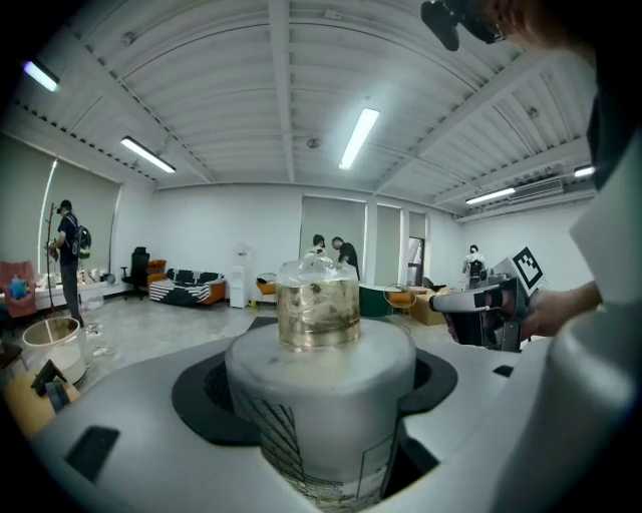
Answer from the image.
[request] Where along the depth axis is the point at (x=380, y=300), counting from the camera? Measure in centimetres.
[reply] 269.0
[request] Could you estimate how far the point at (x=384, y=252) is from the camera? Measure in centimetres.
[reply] 362.9
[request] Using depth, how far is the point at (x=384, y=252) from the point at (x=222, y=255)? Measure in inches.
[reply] 153.1
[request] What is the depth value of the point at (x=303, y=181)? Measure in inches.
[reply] 121.1
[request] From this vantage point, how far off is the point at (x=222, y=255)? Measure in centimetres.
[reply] 310.7
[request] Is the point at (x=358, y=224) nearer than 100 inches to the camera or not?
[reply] no
